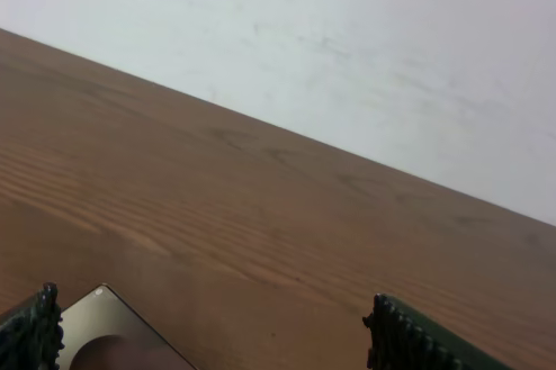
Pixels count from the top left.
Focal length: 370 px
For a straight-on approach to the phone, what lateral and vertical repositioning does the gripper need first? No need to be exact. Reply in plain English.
The gripper is lined up with the phone once it moves 66 mm to the left and 117 mm down.
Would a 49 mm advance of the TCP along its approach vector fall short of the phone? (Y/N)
Y
